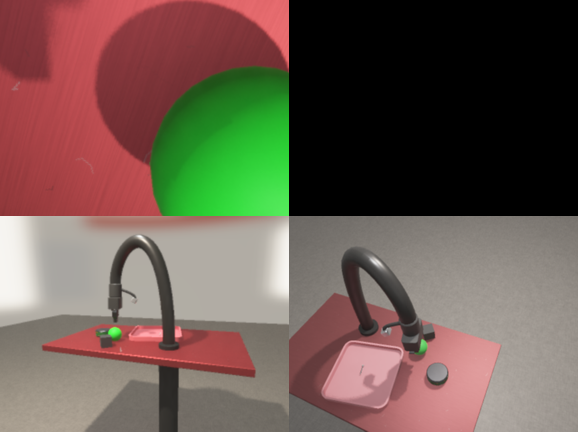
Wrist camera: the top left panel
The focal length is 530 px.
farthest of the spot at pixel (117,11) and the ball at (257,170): the spot at pixel (117,11)
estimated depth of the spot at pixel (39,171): 8.3 inches
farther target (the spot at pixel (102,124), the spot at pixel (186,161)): the spot at pixel (102,124)
